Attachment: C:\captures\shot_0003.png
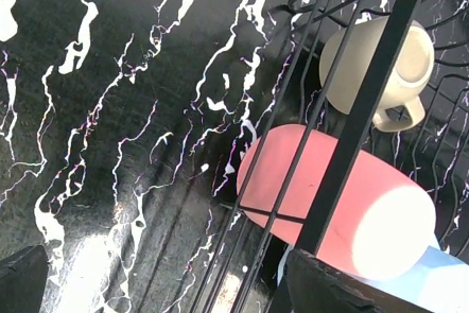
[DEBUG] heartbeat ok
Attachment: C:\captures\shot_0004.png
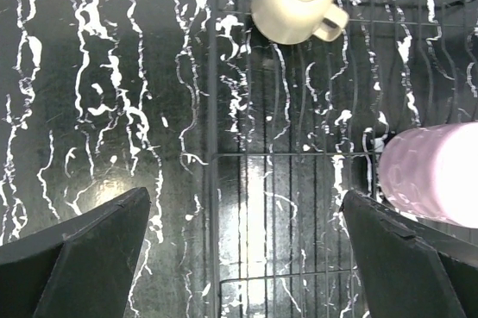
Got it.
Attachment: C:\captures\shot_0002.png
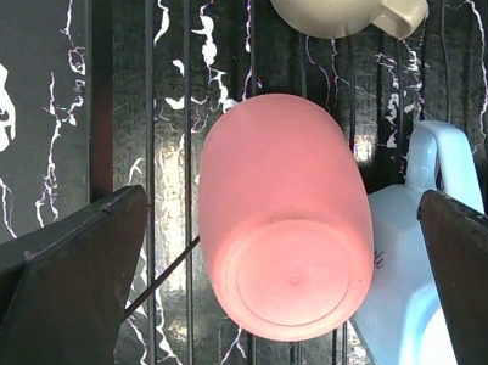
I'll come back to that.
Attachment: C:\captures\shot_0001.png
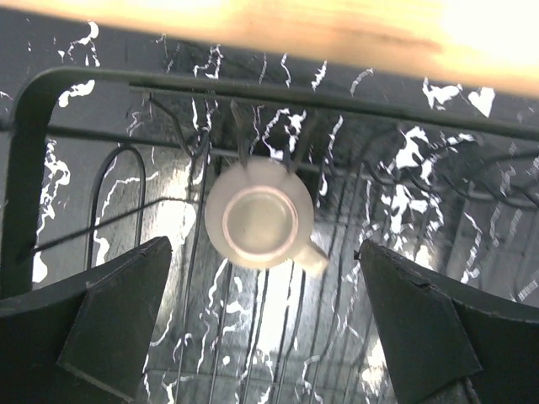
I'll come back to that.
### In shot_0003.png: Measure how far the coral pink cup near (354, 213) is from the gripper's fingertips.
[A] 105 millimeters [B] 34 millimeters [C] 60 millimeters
[A]

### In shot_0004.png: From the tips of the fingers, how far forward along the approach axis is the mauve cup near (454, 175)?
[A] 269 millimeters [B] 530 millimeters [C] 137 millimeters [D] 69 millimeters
[D]

